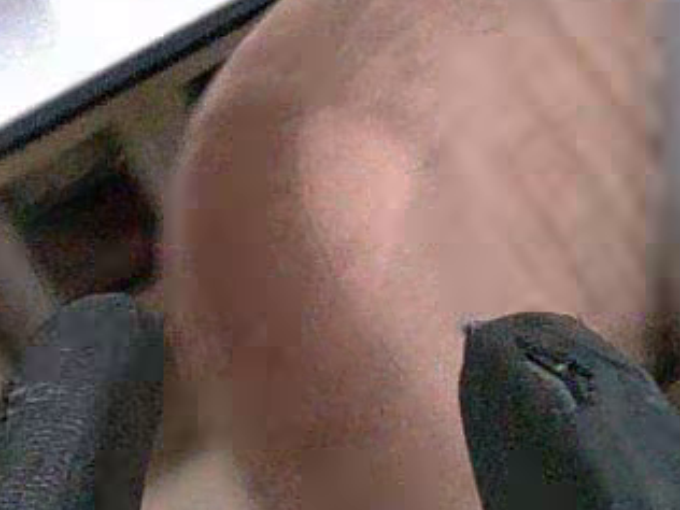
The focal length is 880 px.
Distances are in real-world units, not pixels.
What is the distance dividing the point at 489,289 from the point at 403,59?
16.7 cm

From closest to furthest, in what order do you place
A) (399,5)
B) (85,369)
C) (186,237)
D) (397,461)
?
(85,369)
(397,461)
(186,237)
(399,5)

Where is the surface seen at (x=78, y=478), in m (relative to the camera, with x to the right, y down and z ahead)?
(-0.020, 0.017, 0.064)

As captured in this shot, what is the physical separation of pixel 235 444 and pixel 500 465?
0.331 metres

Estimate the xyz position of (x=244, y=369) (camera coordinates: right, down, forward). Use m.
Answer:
(-0.046, 0.055, 0.420)

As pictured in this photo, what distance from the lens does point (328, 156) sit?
0.511 metres

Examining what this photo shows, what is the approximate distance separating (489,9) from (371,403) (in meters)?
0.340

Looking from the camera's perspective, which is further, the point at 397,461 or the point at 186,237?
the point at 186,237

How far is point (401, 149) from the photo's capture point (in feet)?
1.791

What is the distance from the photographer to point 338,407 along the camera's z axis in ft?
1.303

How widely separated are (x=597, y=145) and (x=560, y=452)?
1.929 ft

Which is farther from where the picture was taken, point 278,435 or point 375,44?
point 375,44

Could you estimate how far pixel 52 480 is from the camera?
0.063 m

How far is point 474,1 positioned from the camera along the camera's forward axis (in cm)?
62.5

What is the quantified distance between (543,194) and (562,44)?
0.383 ft

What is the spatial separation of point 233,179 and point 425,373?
0.168 meters

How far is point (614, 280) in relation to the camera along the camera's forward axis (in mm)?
630

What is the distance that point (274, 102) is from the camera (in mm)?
545

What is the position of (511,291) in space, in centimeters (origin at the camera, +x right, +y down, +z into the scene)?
(10.2, 2.3, 54.5)

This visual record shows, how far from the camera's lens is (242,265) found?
1.498 feet

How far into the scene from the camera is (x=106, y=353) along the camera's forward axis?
7.6 cm

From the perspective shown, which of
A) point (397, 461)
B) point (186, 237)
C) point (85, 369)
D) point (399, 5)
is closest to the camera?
point (85, 369)
